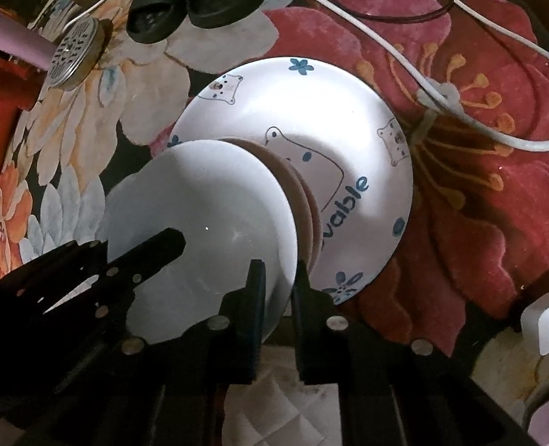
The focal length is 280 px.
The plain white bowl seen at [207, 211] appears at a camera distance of 16 cm.
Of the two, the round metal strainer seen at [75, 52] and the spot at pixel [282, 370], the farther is the round metal strainer seen at [75, 52].
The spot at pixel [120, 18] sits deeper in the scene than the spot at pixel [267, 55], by 7 cm.
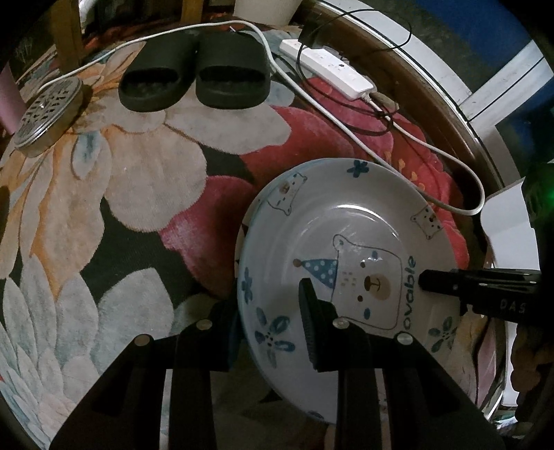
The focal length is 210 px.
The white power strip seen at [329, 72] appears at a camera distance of 28 cm.
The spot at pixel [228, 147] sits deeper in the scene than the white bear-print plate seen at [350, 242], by 6 cm.
